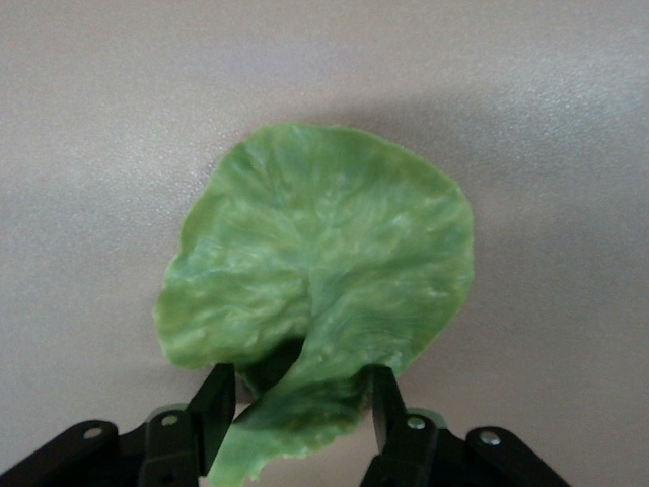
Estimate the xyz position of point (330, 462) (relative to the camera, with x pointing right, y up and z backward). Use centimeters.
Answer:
(0.1, -9.1, -16.6)

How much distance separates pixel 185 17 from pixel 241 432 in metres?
0.148

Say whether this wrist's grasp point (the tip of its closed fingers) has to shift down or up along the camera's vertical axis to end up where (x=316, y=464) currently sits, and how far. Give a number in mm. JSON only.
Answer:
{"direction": "down", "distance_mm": 30}

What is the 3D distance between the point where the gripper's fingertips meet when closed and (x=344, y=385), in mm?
27

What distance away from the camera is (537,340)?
15.6cm

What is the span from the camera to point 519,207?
145mm

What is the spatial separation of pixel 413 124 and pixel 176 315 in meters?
0.108

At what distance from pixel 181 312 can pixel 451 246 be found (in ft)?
0.321

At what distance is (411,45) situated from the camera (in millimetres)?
133

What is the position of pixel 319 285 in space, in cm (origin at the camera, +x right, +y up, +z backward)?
(-0.3, -1.3, -14.1)

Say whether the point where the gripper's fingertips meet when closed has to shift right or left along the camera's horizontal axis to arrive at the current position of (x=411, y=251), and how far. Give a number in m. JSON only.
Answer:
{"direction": "right", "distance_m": 0.039}

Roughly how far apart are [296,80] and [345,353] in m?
0.098

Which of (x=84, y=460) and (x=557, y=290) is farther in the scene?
(x=557, y=290)

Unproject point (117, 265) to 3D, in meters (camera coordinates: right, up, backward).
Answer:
(-0.080, -0.007, -0.149)

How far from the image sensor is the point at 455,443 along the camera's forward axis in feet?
0.369

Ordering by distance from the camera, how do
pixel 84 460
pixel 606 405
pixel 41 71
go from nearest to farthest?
pixel 84 460, pixel 41 71, pixel 606 405

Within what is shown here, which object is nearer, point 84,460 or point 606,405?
point 84,460

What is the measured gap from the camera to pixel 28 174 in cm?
14.1

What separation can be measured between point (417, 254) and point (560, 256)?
60 mm

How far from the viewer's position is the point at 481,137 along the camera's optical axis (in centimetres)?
14.0

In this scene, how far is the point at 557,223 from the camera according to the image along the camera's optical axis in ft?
0.481

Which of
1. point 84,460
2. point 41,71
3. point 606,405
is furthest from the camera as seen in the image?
point 606,405

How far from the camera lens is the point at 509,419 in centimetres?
16.3

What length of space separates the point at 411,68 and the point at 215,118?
7.0 cm

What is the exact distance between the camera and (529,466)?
95mm

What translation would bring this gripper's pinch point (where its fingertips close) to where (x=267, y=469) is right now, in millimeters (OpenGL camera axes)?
(-15, -32, -2)
